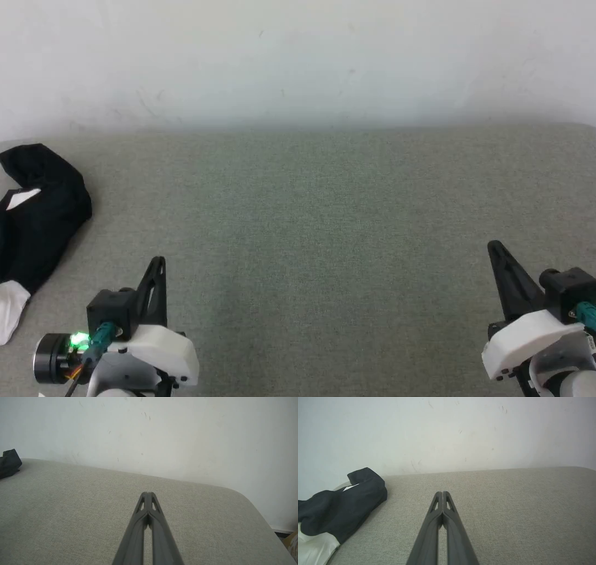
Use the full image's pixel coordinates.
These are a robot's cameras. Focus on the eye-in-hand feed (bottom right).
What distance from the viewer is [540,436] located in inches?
19.88

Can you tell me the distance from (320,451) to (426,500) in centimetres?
61.3

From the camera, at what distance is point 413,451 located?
0.534 meters

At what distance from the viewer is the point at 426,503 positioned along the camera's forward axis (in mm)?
295

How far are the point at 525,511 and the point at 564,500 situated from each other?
0.129 meters

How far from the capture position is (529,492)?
0.312 m

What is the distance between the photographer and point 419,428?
476mm

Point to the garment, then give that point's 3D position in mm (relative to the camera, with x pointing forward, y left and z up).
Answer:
(342, 506), at (238, 222, -59)

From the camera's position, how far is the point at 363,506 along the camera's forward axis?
0.834 ft

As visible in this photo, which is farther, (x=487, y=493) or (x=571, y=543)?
(x=487, y=493)

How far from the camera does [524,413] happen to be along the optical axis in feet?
1.476

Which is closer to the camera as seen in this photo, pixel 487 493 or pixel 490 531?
pixel 490 531

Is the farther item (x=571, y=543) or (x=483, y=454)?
(x=483, y=454)

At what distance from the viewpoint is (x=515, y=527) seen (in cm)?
22.7

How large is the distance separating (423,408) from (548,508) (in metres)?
0.502

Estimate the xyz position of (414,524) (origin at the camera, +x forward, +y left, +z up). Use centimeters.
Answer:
(24.3, 6.7, -9.6)

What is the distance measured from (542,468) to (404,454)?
0.593 metres

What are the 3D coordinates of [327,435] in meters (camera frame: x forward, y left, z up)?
(0.478, 0.519, 0.190)
